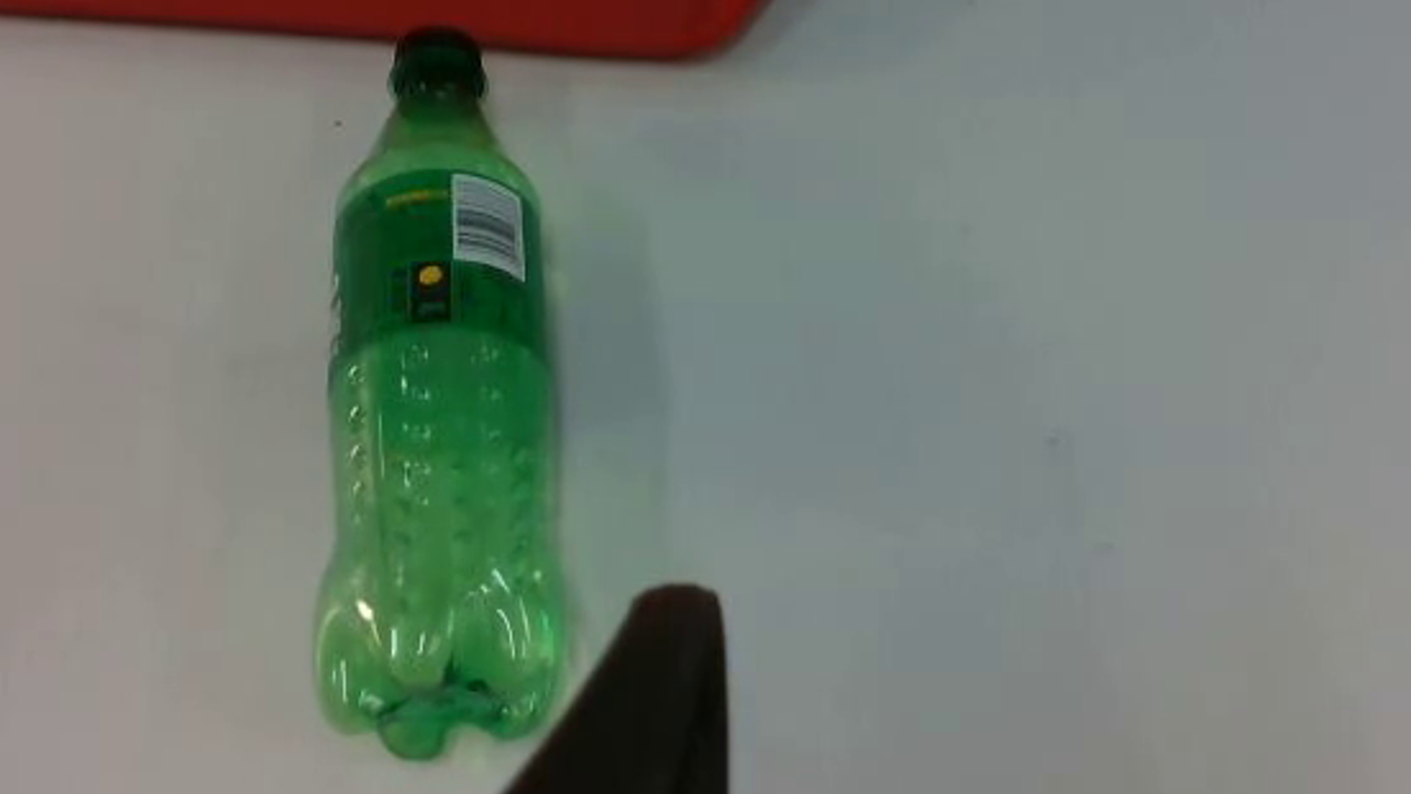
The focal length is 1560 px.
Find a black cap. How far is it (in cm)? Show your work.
Pixel: (441, 60)
Edge pixels: (396, 61), (480, 64)
Size in pixels = √((480 − 396)² + (64 − 61)²) = 84 px
Physical size ≈ 2.8 cm
Depth = focal length × physical size / size in pixels = 1560 × 2.8 / 84 = 52.0 cm
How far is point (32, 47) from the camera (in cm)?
58.8
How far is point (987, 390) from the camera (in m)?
0.48
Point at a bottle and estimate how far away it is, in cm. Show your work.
Pixel: (441, 636)
Edge pixels: (329, 394), (551, 394)
Size in pixels = 551 − 329 = 222 px
Physical size ≈ 6.0 cm
Depth = focal length × physical size / size in pixels = 1560 × 6.0 / 222 = 42.2 cm
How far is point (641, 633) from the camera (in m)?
0.10
